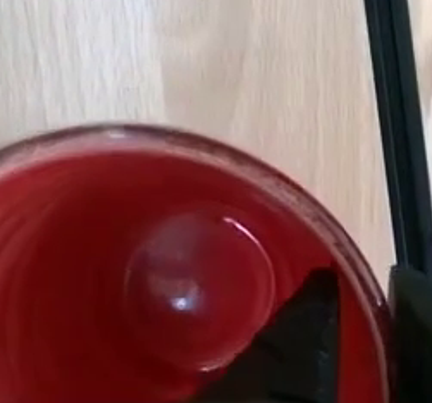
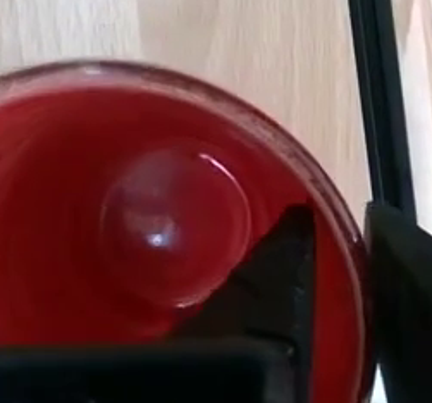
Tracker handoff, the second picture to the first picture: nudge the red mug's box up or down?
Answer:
down
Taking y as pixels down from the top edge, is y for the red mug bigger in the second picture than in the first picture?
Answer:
no
